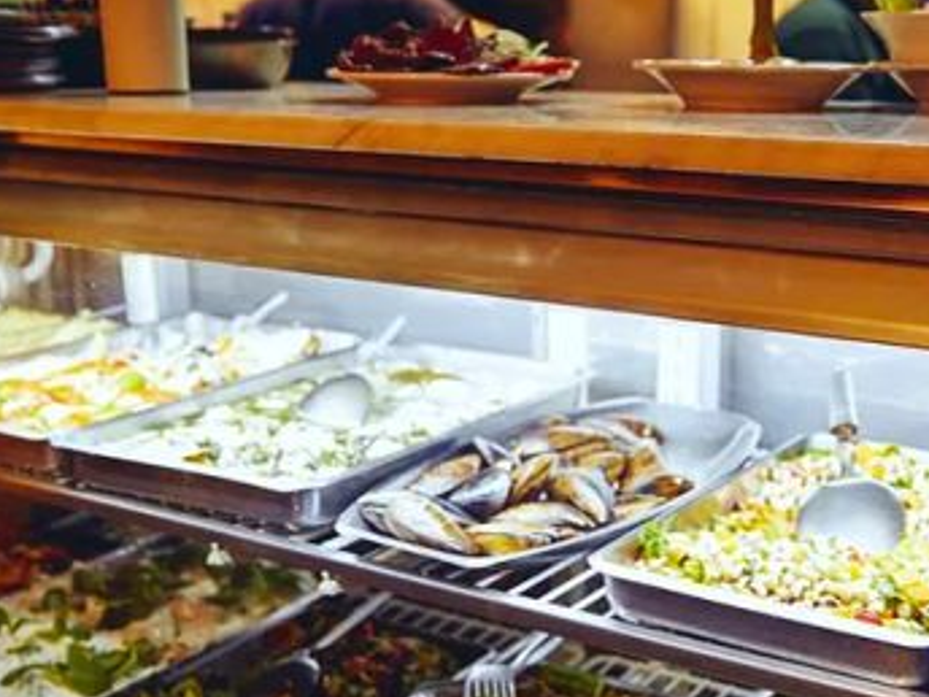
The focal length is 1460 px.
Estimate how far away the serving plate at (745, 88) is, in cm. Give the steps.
Endpoints: (644, 72), (878, 72)
Physical size ≈ 32.6 cm
Apparent size = 878 - 644 = 234 px
Distance from the camera = focal length · physical size / apparent size = 1460 · 32.6 / 234 = 203.4 cm
